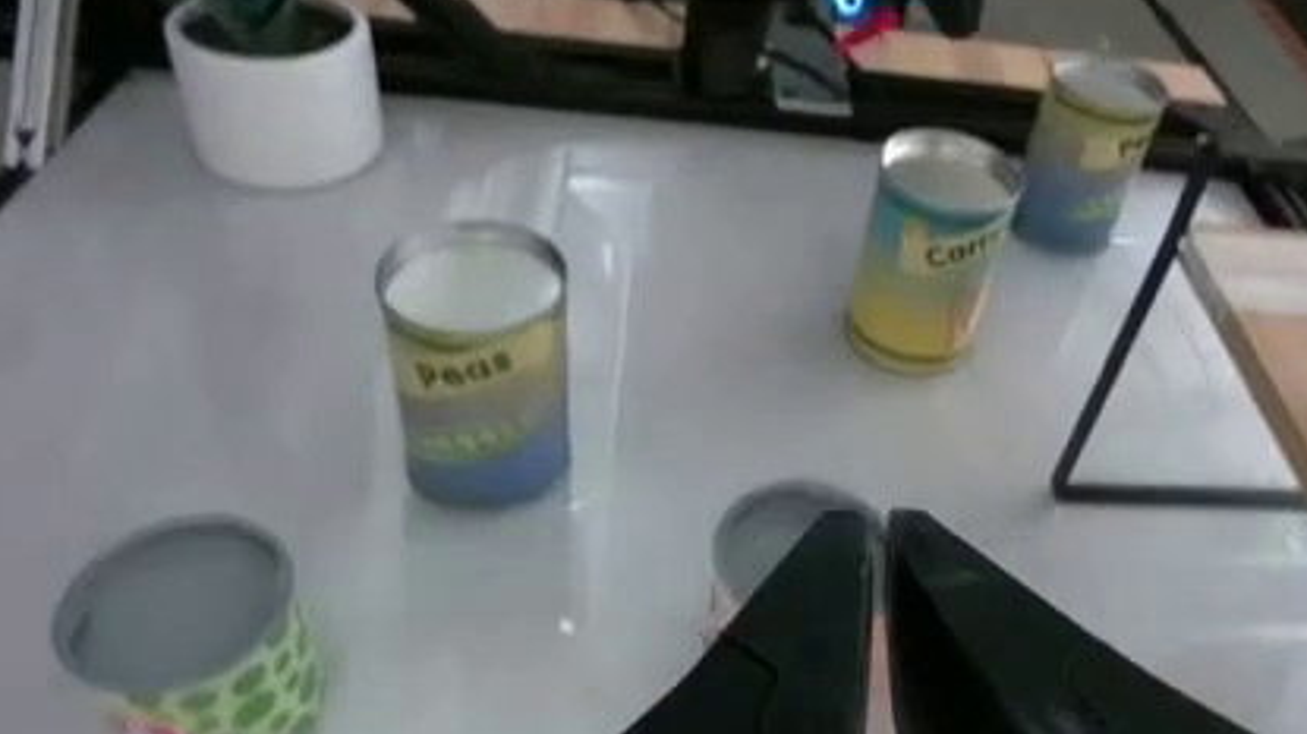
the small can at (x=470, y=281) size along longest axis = 0.109 meters
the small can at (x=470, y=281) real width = 0.060 meters
